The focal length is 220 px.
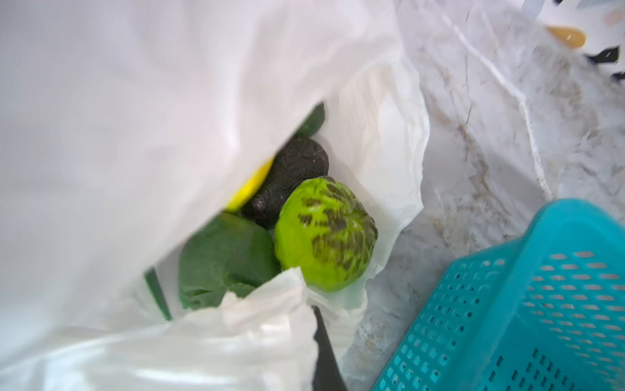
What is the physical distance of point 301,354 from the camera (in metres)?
0.067

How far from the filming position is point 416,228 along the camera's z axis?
0.753 feet

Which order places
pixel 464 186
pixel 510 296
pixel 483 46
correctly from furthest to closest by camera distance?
pixel 483 46
pixel 464 186
pixel 510 296

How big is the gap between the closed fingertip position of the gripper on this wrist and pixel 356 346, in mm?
143

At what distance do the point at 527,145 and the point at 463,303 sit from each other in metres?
0.226

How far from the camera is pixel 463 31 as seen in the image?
288mm

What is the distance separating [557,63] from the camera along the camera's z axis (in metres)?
0.295

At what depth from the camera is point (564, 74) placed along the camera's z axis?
11.51 inches

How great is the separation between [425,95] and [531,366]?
0.933 ft

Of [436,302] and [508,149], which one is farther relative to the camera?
[508,149]

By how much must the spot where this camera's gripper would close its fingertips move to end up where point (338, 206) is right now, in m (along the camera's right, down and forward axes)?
(0.021, -0.043, 0.050)

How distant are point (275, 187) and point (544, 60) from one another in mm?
399

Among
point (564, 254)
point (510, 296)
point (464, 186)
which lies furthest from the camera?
point (464, 186)

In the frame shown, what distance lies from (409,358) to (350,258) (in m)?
0.107

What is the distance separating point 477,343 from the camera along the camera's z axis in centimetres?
11.2

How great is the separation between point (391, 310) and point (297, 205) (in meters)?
0.147

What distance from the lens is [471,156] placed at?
0.831 ft

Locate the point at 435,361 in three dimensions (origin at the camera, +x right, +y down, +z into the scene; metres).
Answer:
(0.084, 0.104, 0.144)

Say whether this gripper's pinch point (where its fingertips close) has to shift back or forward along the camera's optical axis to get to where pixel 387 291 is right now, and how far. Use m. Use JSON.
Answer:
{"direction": "forward", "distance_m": 0.120}

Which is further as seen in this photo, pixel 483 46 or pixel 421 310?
pixel 483 46

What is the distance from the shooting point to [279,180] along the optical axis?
6.76 inches

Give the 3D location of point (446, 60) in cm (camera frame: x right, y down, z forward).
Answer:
(17.5, -15.8, 27.6)

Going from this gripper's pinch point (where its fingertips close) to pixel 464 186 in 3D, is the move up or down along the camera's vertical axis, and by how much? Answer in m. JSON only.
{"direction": "up", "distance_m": 0.058}

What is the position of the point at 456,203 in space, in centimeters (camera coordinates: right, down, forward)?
(16.3, 1.0, 24.0)

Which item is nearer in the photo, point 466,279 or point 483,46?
point 466,279

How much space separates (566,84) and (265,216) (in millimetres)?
423

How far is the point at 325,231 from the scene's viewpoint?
137 millimetres
